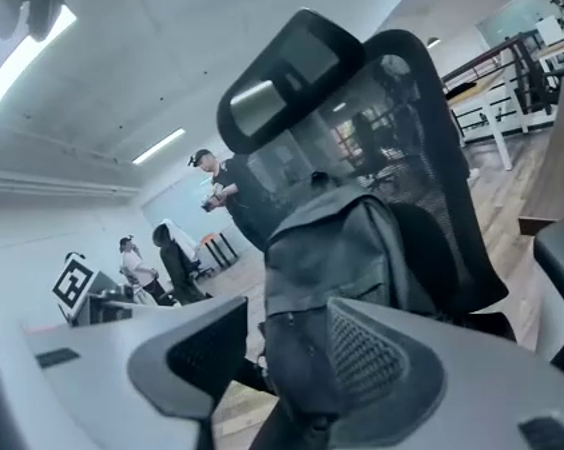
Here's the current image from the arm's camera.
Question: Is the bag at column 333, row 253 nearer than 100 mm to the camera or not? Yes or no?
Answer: No

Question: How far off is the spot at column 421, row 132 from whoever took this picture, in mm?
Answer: The depth is 252 mm.

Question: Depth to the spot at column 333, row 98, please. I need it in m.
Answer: Around 0.331 m.

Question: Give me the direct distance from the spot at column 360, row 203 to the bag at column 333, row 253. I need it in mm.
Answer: Estimated: 72 mm.

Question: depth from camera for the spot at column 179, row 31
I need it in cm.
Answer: The camera is 203.9 cm from the spot at column 179, row 31.

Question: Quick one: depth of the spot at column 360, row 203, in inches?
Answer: Depth: 9.1 in.

